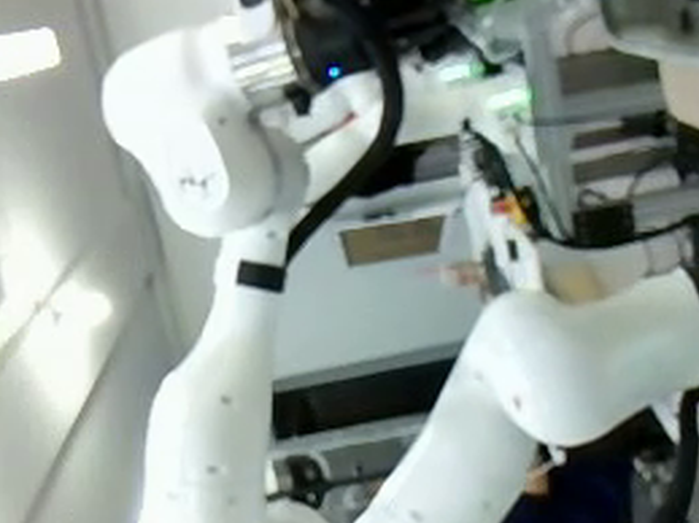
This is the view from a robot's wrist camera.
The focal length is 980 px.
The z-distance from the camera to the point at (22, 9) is 428.3 cm.
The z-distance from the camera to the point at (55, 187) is 428.2 cm.
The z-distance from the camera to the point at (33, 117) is 420.3 cm.
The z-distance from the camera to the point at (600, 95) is 233.2 cm.
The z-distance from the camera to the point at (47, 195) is 417.2 cm.
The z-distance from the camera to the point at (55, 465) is 363.2 cm.
